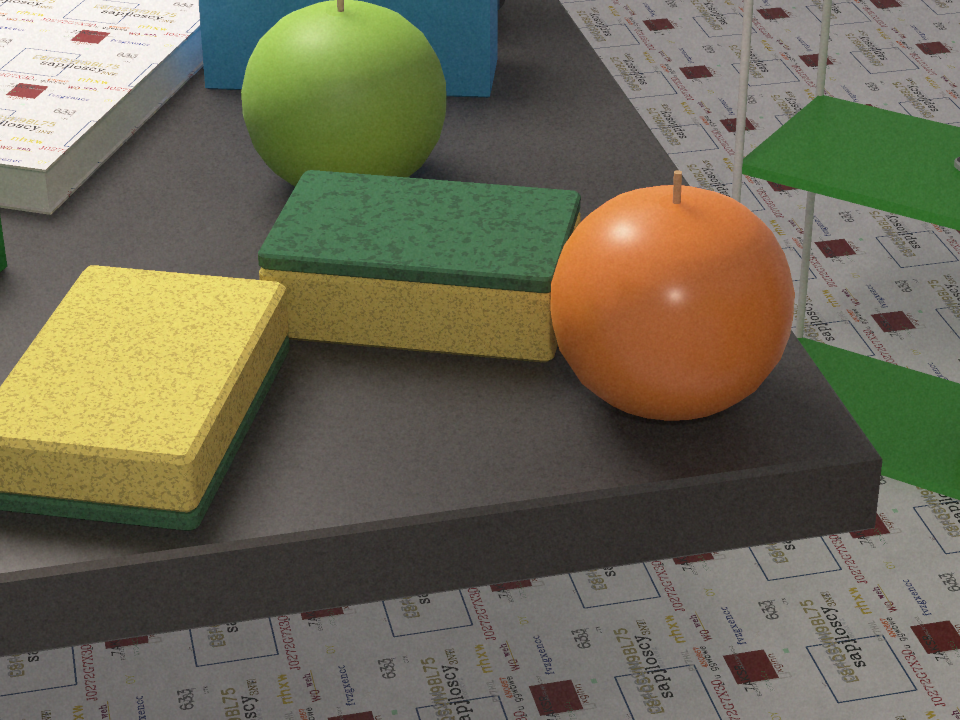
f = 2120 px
Is point (507,269) farther from the camera than point (134,200)? Yes or no? no
Is the sponge at pixel (420,263) farther from the camera than point (675,8)? Yes or no? no
Is point (248,362) farther from the camera than point (226,84)? Yes or no? no
From the camera, how far is point (243,263)? Use centimeters. 76.1 centimeters
How far from the camera would you say point (53,93) is? Use centimeters. 84.2 centimeters
